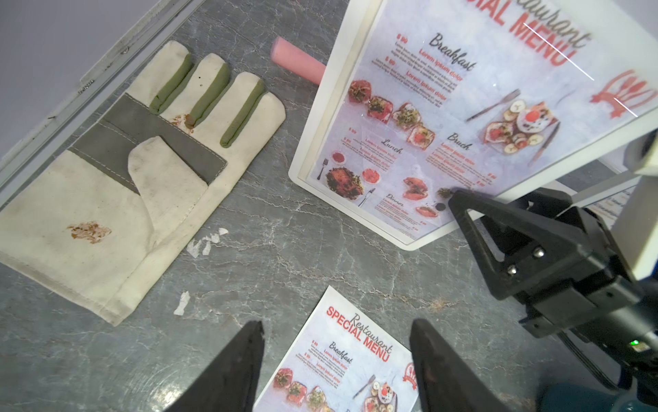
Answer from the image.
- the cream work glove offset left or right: 0.186 m to the left
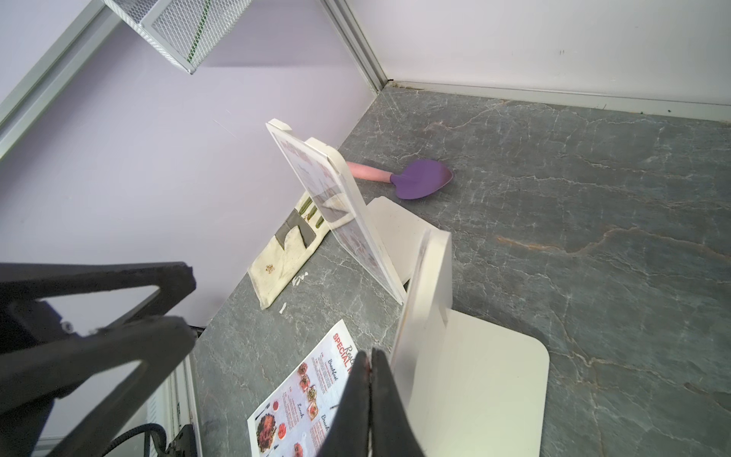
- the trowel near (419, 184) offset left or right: 0.078 m to the right
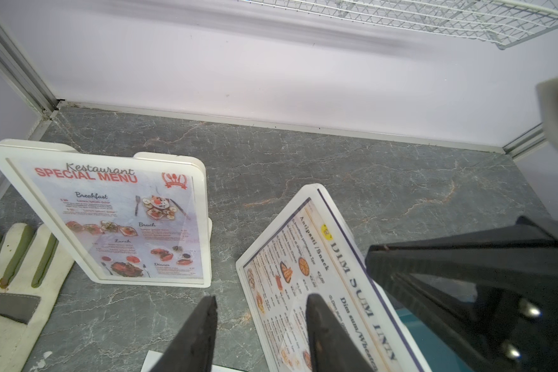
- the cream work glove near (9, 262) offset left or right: 0.352 m to the left
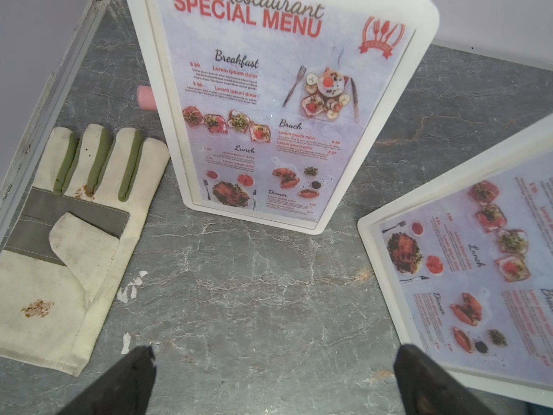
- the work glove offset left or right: 0.230 m to the left
